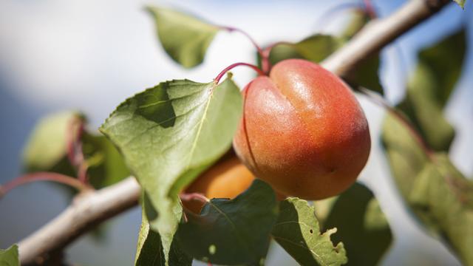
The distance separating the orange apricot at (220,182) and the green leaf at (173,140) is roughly 7.4 cm.
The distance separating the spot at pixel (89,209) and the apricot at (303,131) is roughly 12.5 cm.
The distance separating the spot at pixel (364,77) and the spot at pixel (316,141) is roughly 12.4 cm.
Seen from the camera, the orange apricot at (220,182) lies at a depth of 28.8 cm.
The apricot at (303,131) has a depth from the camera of 23.8 cm.
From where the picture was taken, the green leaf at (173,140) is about 21.7 cm away.
